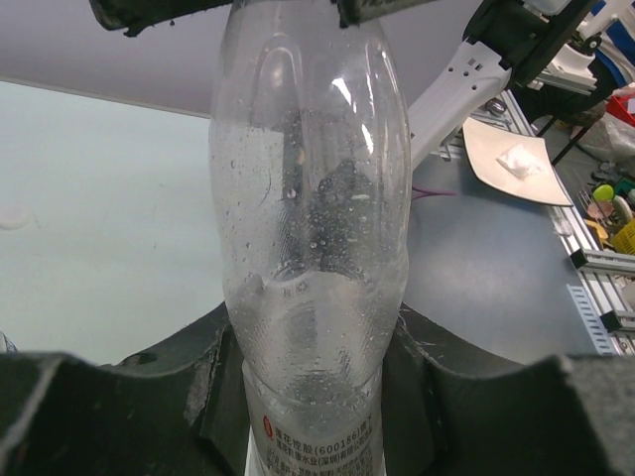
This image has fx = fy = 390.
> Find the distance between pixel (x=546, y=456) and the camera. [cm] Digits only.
3.9
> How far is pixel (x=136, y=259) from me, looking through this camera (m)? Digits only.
0.481
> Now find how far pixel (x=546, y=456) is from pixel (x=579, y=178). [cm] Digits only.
301.6
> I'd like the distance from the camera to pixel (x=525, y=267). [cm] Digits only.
66.7
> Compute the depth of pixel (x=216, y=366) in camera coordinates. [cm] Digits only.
8.3
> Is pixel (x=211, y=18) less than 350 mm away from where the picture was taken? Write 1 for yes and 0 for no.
0
